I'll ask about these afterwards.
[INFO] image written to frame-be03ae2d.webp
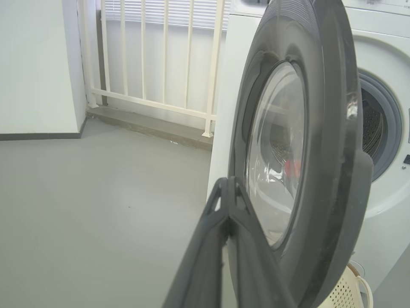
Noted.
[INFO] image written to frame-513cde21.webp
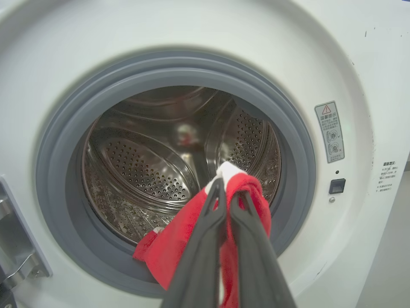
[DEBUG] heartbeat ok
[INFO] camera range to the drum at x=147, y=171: 0.63 meters.
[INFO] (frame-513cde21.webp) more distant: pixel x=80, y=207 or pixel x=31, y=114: Pixel x=80, y=207.
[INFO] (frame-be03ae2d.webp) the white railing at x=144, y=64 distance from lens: 1.61 meters.
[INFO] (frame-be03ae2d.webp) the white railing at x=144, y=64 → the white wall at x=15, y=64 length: 0.76 meters.
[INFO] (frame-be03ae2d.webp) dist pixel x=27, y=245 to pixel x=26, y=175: 0.55 meters.
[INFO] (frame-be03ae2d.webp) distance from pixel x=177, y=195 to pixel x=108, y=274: 0.46 meters.
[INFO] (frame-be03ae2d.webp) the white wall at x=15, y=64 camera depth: 1.34 meters.
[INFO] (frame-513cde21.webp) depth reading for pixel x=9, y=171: 0.22 meters.
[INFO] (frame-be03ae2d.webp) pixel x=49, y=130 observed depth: 1.55 meters.
